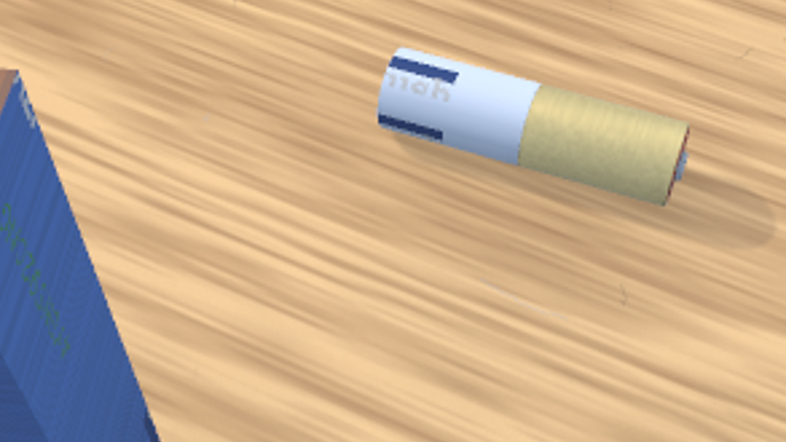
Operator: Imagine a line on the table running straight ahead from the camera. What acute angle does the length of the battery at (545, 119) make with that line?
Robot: about 67 degrees
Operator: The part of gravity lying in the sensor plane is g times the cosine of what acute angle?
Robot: about 53 degrees
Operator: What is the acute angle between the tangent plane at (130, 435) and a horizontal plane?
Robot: about 90 degrees
